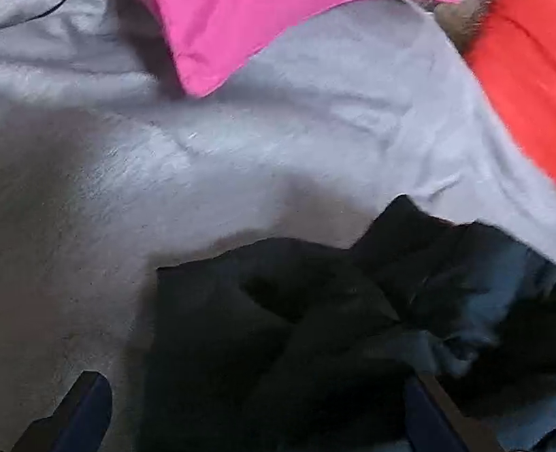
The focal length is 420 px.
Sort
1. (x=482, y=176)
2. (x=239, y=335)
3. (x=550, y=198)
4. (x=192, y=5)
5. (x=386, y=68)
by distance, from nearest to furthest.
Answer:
(x=239, y=335)
(x=192, y=5)
(x=386, y=68)
(x=482, y=176)
(x=550, y=198)

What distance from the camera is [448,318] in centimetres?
12.7

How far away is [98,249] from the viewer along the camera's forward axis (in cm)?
17.8

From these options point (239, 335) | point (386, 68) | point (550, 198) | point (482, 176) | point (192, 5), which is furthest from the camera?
point (550, 198)

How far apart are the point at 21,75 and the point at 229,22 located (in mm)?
130

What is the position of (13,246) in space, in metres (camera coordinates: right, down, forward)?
(-0.116, 0.007, 0.157)

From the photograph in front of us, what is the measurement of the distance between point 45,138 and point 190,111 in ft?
0.29

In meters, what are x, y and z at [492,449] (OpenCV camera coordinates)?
(0.047, 0.046, 0.071)

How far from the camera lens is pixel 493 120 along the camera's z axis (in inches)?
18.58

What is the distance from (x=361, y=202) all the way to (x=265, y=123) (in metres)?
0.09

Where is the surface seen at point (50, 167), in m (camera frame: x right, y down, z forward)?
(-0.110, -0.030, 0.180)

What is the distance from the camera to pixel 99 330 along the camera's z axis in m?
0.16

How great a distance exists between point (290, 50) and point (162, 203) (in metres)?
0.20

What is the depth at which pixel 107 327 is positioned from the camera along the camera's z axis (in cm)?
16.4

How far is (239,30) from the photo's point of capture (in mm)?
222

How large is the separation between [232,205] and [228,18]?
109 mm

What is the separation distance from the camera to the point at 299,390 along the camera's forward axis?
4.59 inches

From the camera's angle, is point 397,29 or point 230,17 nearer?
point 230,17

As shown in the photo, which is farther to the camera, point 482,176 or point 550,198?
point 550,198

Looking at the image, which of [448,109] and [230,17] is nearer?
[230,17]

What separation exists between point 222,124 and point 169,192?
0.205 feet

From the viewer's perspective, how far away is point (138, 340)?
0.17 meters

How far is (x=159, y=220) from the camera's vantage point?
20.3 centimetres
